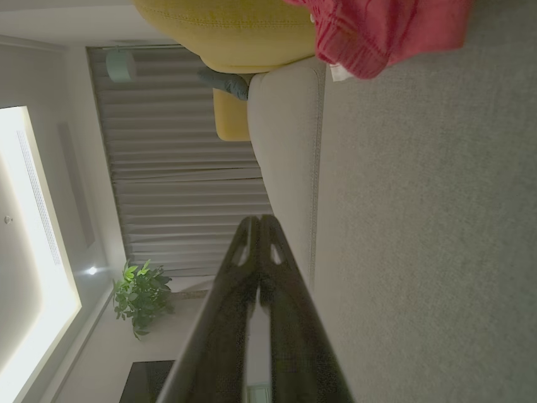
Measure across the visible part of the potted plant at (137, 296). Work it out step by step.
True span ≈ 70.6 cm
Edge pixels: (116, 316), (163, 273)
Apparent span = √((163 - 116)² + (316 - 273)²) = 64 px
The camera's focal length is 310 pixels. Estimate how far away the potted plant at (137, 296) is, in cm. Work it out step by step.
Distance from the camera = focal length · true span / apparent span = 310 · 70.6 / 64 = 342.0 cm
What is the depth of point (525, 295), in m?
0.123
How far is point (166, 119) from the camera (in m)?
3.741
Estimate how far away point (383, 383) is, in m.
0.240
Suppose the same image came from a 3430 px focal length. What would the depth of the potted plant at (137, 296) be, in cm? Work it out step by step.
Distance from the camera = focal length · true span / apparent span = 3430 · 70.6 / 64 = 3783.7 cm
